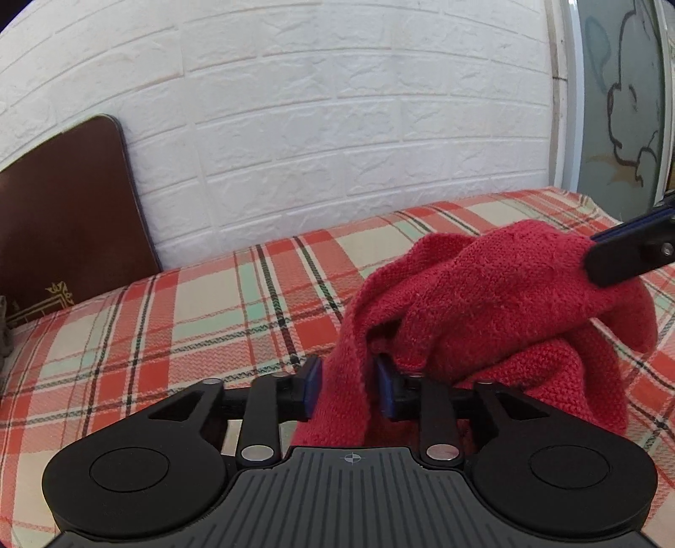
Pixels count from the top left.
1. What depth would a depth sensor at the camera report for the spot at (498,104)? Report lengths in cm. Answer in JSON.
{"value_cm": 47.3}
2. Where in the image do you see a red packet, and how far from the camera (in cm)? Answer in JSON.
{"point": null, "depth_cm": null}
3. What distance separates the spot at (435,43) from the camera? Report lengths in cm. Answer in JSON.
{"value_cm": 38.3}
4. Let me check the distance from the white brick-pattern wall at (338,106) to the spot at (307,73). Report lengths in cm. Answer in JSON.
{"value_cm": 6.7}
